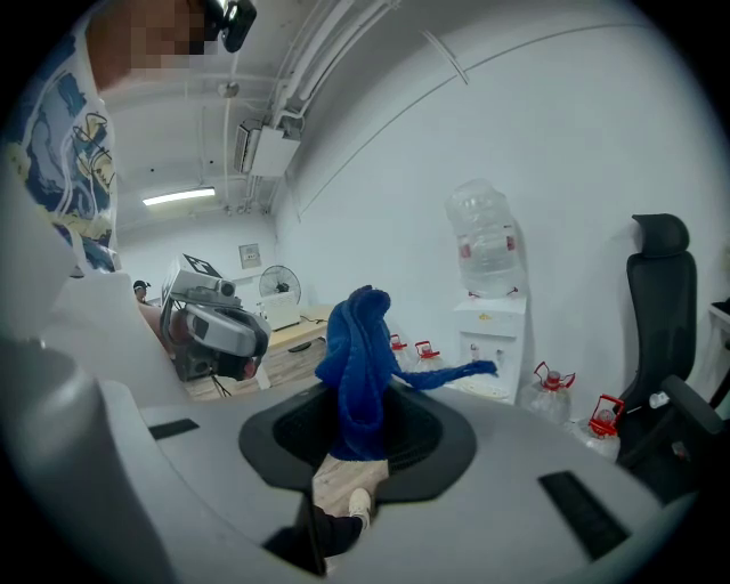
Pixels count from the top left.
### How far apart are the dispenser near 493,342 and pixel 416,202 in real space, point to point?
3.1 ft

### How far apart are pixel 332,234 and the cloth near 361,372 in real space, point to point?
6.7 ft

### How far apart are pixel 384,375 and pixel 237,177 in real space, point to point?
12.6 ft

